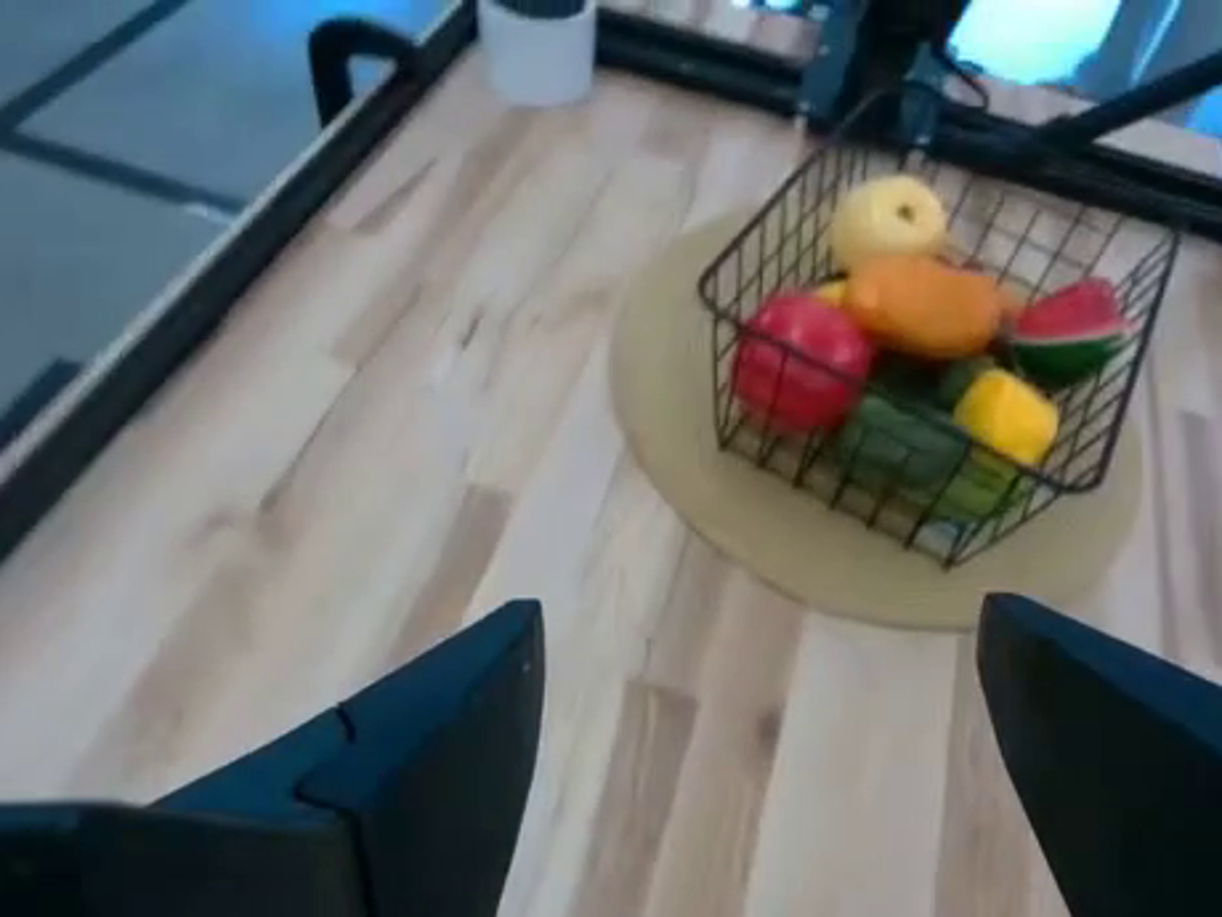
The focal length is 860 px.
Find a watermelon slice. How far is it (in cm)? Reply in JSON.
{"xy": [1066, 330], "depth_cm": 51.1}
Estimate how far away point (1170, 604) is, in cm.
52.4
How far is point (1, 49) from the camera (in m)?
2.070
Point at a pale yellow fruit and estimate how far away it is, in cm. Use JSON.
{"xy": [891, 213], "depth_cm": 54.9}
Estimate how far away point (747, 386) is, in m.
0.488
